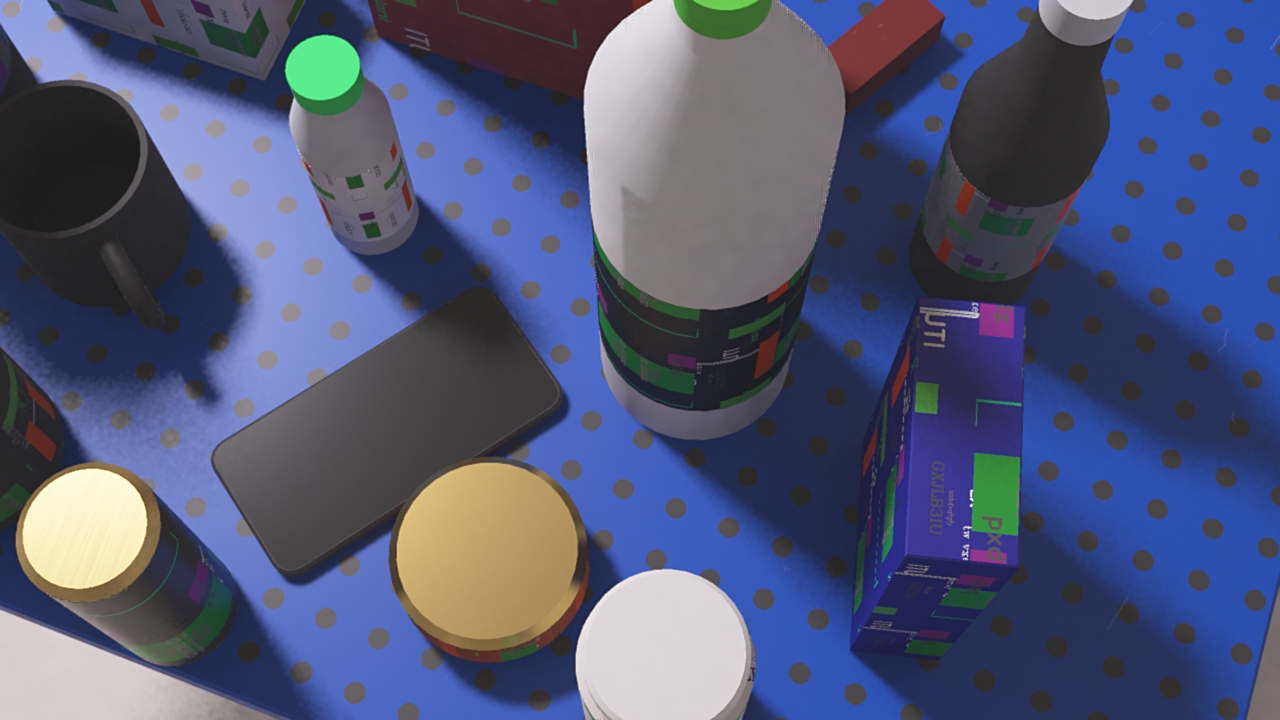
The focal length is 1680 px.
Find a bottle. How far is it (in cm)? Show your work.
Position in the image: (350, 147)
Edges: (303, 163), (395, 126)
Size in pixels = √((395 - 303)² + (163 - 126)²) = 99 px
Physical size ≈ 4.2 cm
Distance from the camera = focal length · physical size / size in pixels = 1680 · 4.2 / 99 = 71.3 cm
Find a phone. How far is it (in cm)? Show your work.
Position in the image: (384, 429)
Edges: (244, 519), (527, 338)
Size in pixels = √((527 - 244)² + (519 - 338)²) = 336 px
Physical size ≈ 15.1 cm
Distance from the camera = focal length · physical size / size in pixels = 1680 · 15.1 / 336 = 75.5 cm
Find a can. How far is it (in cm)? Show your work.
Position in the image: (489, 559)
Edges: (489, 457), (489, 662)
Size in pixels = 662 - 457 = 205 px
Physical size ≈ 8.7 cm
Distance from the camera = focal length · physical size / size in pixels = 1680 · 8.7 / 205 = 71.3 cm
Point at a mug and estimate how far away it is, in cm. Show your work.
Position in the image: (76, 182)
Edges: (95, 83), (95, 306)
Size in pixels = 306 - 83 = 223 px
Physical size ≈ 10.4 cm
Distance from the camera = focal length · physical size / size in pixels = 1680 · 10.4 / 223 = 78.3 cm
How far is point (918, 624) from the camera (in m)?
0.669
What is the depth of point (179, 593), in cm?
65.5
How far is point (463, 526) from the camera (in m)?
0.715
